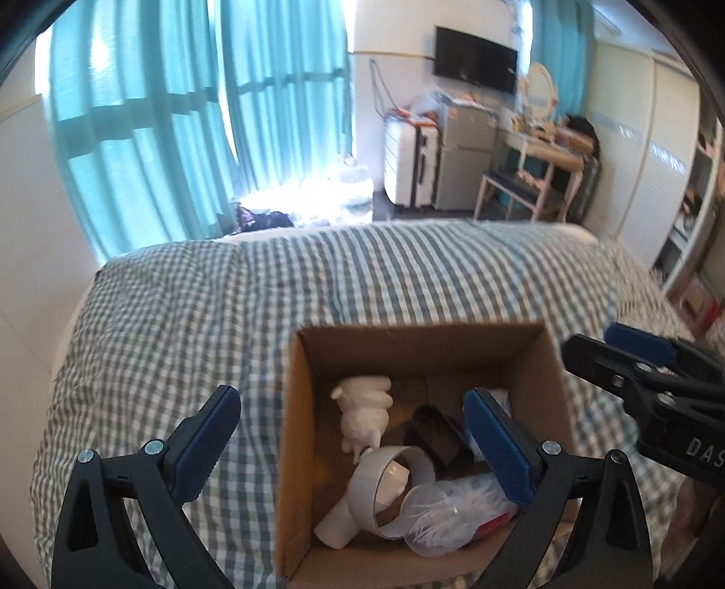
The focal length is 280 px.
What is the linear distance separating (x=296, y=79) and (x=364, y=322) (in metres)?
2.066

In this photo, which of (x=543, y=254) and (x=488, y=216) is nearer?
(x=543, y=254)

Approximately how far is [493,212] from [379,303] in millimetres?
2045

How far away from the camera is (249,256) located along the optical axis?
442mm

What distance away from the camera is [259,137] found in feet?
5.664

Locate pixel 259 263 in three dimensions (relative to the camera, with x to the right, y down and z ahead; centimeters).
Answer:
(-14.9, -7.6, 42.6)

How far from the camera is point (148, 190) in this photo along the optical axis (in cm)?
77.8

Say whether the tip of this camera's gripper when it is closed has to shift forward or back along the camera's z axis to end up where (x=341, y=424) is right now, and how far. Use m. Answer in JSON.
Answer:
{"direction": "forward", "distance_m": 0.105}

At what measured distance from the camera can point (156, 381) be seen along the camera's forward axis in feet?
0.887

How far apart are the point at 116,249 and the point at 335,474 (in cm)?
98.8

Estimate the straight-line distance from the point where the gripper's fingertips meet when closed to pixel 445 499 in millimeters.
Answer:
119

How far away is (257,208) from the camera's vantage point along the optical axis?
6.040ft

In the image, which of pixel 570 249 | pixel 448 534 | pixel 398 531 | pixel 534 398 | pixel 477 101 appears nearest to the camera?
pixel 448 534

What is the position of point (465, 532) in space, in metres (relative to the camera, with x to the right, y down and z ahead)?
(0.082, 0.161, 0.141)

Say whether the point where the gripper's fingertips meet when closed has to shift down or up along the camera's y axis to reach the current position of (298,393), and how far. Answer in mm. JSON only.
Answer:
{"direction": "down", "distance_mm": 25}

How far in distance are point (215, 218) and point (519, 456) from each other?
1.757m

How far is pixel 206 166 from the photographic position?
4.247 ft

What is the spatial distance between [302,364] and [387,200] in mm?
2020

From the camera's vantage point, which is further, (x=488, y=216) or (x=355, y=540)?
(x=488, y=216)

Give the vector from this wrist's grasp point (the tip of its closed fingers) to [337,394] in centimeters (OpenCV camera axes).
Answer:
(-1.2, 3.8, 10.5)

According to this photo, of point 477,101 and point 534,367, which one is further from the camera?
point 477,101

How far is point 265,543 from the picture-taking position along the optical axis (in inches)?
7.04

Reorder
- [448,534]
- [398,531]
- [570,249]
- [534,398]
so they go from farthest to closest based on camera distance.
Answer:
[570,249], [534,398], [398,531], [448,534]

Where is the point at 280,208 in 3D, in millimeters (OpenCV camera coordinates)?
(-496, -713, 1806)

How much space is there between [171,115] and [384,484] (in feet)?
4.843

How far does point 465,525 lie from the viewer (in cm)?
14.4

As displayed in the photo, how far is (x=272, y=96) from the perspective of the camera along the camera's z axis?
5.022 ft
